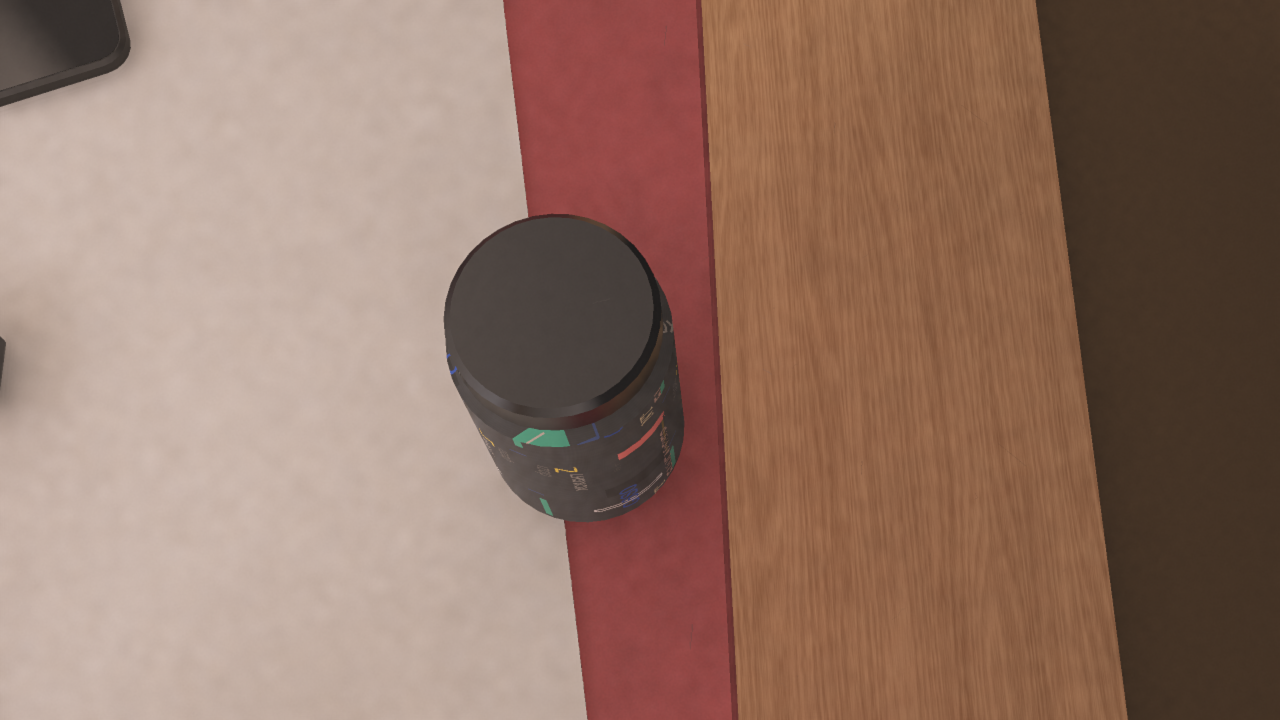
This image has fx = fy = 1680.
Is it the spot at pixel (x=775, y=12) or the jar seen at (x=567, y=365) that's closer to the camera?
Answer: the jar seen at (x=567, y=365)
If I'm looking through this camera, how far away is the spot at pixel (x=1236, y=449)?
Answer: 89.5 centimeters
From where the camera sits, does the spot at pixel (x=670, y=299) lie nearer than the spot at pixel (x=566, y=429)? Answer yes or no.
Answer: no
